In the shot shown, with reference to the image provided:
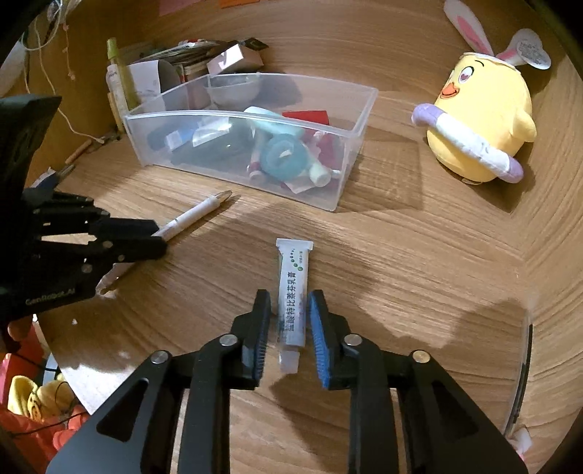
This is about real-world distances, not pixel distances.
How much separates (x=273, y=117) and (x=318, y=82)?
153 millimetres

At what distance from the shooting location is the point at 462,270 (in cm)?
14.2

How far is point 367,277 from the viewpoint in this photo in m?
0.144

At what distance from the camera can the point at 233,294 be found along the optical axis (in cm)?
13.8

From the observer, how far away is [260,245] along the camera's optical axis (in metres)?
0.161

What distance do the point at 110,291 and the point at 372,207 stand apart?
9.06 inches

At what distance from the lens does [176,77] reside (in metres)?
0.276

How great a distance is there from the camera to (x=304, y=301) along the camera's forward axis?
12.5cm

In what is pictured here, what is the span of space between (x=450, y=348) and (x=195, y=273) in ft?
0.599

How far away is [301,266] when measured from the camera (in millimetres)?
137

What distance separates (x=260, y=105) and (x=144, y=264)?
10.32 inches

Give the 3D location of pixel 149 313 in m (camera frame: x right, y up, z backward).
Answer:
(-0.093, -0.048, -0.127)

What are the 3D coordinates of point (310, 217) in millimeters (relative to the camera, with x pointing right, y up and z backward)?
(18, 20, -178)

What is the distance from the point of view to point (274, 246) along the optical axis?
0.527 feet

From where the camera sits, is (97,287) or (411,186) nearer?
(97,287)

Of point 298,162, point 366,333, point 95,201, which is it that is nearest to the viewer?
point 366,333

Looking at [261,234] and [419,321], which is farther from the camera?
[261,234]

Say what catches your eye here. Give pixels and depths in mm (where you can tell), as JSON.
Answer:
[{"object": "small white tube", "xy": [293, 281], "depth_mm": 131}, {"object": "bin", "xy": [237, 175], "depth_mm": 194}, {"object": "teal tape roll", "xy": [282, 157], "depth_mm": 156}, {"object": "yellow chick plush", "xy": [481, 120]}]
